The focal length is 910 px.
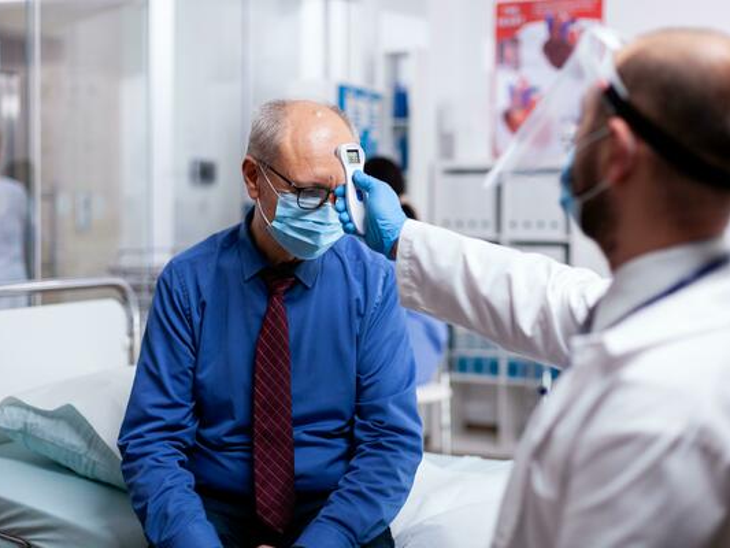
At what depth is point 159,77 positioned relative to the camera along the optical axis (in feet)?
14.9

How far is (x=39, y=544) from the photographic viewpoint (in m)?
1.83

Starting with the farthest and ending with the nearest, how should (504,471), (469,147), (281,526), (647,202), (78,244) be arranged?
(469,147) → (78,244) → (504,471) → (281,526) → (647,202)

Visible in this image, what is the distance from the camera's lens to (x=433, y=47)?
16.2 feet

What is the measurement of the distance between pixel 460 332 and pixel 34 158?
2161 mm

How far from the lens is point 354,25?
552 centimetres

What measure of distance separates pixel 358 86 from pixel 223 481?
11.3 ft

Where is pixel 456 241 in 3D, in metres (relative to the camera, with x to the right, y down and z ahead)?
(0.16, -0.06, 1.57)

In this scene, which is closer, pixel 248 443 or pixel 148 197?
pixel 248 443

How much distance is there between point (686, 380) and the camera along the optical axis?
891mm

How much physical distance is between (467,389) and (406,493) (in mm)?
3166

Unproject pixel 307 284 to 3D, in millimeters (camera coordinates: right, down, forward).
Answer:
(-112, 20, 1768)

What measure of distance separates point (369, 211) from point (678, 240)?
0.74 m

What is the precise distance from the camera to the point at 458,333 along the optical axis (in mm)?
4592

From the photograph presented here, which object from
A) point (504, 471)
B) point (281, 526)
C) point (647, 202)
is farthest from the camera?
point (504, 471)

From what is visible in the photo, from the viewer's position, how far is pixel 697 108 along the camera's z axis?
0.94 m

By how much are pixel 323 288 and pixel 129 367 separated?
0.77m

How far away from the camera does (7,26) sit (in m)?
3.75

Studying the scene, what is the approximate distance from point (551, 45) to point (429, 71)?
2.20 feet

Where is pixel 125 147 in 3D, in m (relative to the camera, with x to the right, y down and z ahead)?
(-1.18, -0.63, 4.49)

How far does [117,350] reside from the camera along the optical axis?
2.74 meters

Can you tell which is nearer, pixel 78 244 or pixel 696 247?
pixel 696 247

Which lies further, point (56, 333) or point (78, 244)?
point (78, 244)
